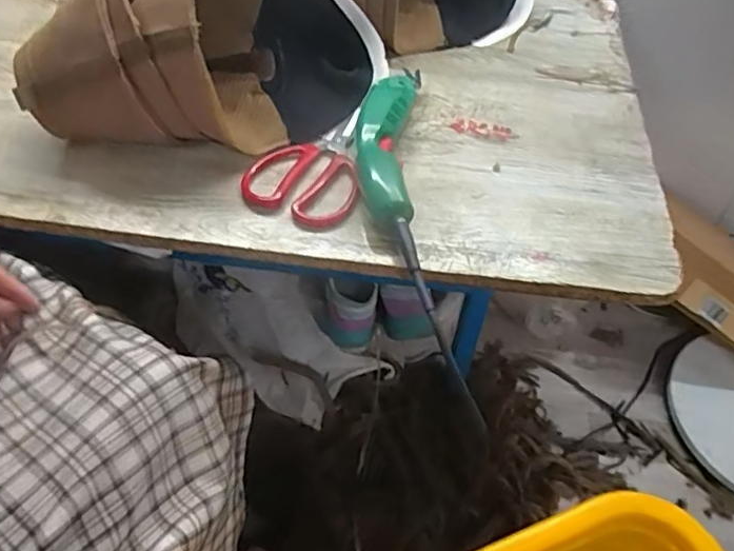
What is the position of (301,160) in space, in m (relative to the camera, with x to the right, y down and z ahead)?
(-0.064, -0.114, 0.624)

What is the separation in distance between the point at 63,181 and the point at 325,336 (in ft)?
1.541

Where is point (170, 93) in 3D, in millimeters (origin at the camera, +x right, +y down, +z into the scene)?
(-173, -162, 564)

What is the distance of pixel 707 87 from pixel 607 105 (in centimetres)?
76.1

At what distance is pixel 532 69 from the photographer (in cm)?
77.2

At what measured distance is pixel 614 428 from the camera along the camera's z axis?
102.7cm

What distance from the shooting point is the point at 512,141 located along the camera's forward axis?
666mm

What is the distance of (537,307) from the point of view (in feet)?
3.483

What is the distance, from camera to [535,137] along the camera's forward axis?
0.672 metres

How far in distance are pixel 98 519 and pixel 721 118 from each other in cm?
135.7

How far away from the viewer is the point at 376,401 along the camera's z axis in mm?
975

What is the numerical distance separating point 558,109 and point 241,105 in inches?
14.08

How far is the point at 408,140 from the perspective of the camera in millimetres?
660

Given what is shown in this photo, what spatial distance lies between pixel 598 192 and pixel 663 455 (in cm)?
60.0

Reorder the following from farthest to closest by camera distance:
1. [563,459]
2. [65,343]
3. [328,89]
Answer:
[563,459]
[328,89]
[65,343]

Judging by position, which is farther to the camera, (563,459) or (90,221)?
(563,459)

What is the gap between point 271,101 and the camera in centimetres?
65.1

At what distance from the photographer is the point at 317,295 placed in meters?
1.045

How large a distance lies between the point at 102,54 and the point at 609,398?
3.054 feet

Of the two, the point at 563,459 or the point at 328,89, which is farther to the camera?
the point at 563,459

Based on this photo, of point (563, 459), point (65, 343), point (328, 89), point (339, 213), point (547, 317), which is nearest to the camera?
point (65, 343)

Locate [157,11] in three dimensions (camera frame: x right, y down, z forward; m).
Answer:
(-0.180, -0.228, 0.550)

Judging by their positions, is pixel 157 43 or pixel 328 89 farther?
pixel 328 89
